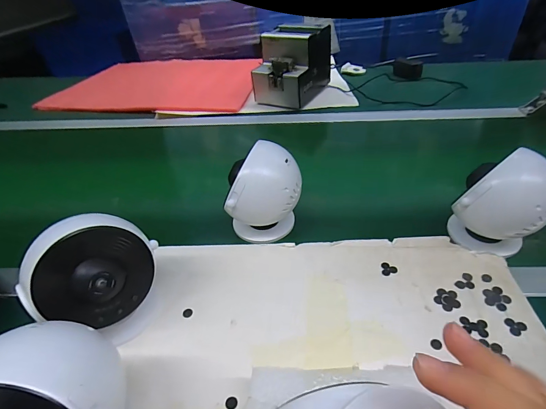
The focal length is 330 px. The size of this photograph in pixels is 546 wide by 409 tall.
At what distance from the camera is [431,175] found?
116.5 centimetres

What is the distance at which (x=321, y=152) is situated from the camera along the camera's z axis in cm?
126.3

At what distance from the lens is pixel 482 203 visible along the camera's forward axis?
1.205ft

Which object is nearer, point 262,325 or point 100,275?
point 100,275

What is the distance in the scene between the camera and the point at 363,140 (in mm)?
1222

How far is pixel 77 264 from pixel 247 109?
574 millimetres

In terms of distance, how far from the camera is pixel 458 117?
70.8cm

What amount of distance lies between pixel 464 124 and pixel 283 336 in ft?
3.314

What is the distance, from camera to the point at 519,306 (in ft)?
1.081

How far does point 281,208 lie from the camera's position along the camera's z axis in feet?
1.293

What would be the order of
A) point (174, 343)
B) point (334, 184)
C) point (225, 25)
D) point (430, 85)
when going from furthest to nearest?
point (334, 184)
point (225, 25)
point (430, 85)
point (174, 343)

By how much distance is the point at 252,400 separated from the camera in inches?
10.07

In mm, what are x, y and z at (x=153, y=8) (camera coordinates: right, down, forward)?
(-361, -599, 1019)

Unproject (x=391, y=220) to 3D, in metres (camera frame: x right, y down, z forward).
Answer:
(0.479, 0.064, 1.294)

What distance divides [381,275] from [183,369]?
9.17 inches

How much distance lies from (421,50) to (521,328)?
984 millimetres

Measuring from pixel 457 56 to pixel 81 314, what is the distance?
47.85 inches

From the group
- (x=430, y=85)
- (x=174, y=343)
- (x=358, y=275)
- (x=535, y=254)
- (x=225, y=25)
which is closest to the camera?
(x=174, y=343)

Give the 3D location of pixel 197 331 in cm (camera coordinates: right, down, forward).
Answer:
(-7.8, 13.3, 34.7)

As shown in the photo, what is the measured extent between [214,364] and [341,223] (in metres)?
1.099

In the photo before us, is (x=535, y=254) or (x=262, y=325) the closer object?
(x=262, y=325)

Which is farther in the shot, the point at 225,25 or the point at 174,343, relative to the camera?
the point at 225,25

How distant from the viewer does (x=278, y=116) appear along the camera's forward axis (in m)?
0.795
